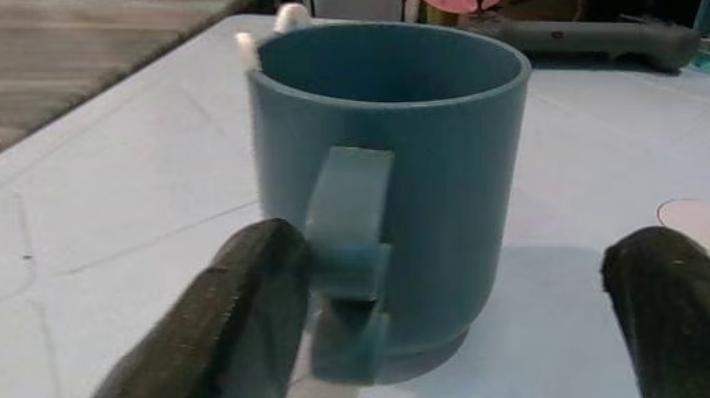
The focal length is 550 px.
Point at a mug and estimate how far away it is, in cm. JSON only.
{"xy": [387, 121], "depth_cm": 12.4}
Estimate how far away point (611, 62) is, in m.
0.484
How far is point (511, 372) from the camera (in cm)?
17.5
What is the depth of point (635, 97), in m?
0.413
